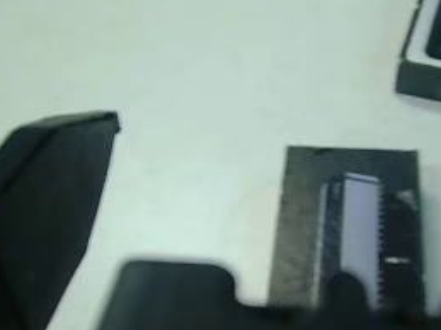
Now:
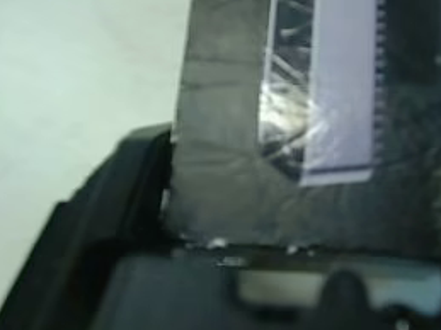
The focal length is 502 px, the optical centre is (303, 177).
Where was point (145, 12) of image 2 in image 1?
[257, 272]
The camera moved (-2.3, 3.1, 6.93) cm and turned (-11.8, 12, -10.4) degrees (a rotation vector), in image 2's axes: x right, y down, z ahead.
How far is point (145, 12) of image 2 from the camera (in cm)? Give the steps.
Same point in image 1: (257, 272)
Lens distortion: small
With the camera's turn undone = (257, 272) rotated by (11.8, -12, 10.4) degrees = (141, 150)
Shift in y = 150 - 12 = 138 px
Pixels from centre = 150 - 177 = -27 px
Depth = (focal length · move down - pixels from centre · move ahead) / shift = (502 · 3.1 - (-27) · 6.93) / 138 = (1556.2 - (-187.11)) / 138 = 1743.31 / 138 = 12.6 cm
